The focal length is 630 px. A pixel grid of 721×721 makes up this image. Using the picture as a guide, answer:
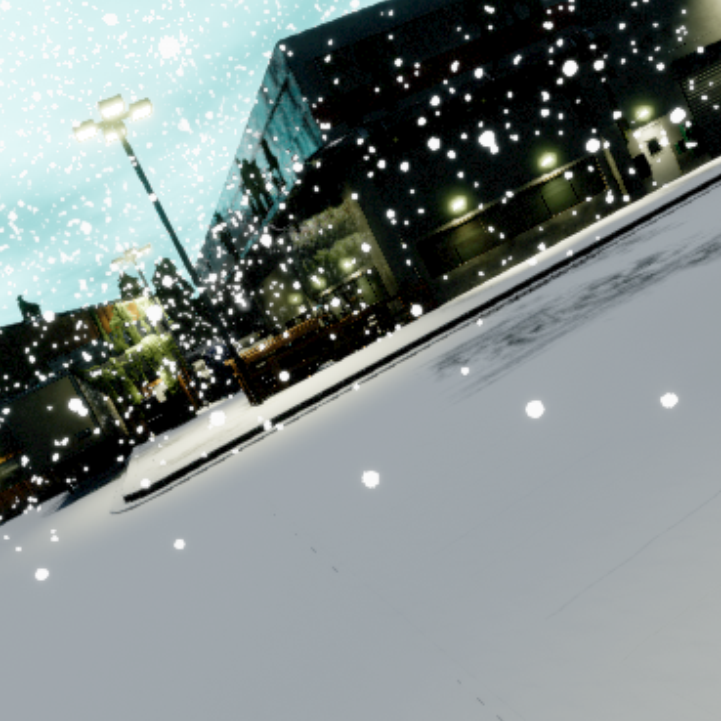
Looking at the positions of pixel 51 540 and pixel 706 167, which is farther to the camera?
pixel 706 167

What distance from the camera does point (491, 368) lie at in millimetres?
10313

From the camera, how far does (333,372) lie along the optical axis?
1869 cm

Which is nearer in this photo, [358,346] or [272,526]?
[272,526]

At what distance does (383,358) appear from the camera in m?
16.2

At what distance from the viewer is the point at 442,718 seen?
3.10 metres

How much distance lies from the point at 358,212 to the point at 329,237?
4348 millimetres

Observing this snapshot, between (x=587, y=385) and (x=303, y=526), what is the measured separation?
353cm

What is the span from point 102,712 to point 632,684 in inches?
160

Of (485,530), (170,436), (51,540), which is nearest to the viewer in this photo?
(485,530)

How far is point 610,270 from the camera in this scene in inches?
556

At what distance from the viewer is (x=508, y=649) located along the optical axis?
11.1 feet

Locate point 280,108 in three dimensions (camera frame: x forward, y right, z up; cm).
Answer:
(2531, -331, 1011)

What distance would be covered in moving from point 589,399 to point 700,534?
10.3ft

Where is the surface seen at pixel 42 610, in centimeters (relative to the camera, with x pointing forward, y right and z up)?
(880, -471, -370)

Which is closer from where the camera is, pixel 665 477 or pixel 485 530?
pixel 665 477

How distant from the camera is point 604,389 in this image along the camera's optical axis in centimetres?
675

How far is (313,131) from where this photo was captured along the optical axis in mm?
23192

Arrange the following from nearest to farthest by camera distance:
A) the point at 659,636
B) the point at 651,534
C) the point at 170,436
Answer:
the point at 659,636 → the point at 651,534 → the point at 170,436

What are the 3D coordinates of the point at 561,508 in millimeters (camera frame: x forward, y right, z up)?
(4628, 1444, -1087)

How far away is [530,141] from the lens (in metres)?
25.7

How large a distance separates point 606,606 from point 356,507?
12.1 ft

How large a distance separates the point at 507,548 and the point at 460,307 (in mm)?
14981
